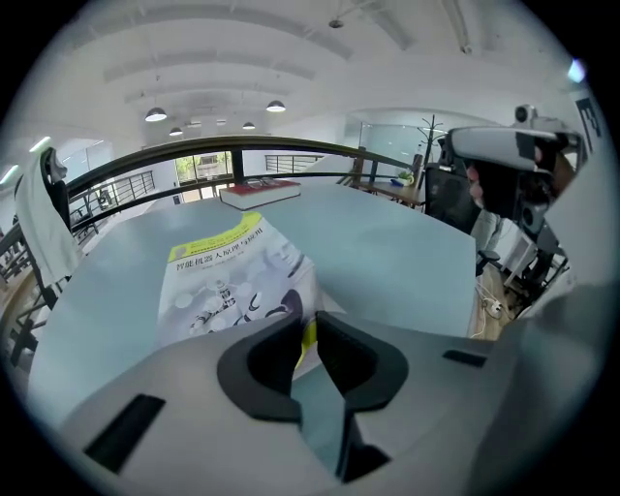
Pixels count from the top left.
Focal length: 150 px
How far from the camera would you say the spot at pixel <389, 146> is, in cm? 378.3 cm
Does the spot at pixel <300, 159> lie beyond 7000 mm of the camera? no
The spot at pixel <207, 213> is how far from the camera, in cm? 40.6 cm
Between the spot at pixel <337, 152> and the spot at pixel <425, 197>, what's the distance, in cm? 76.2 cm
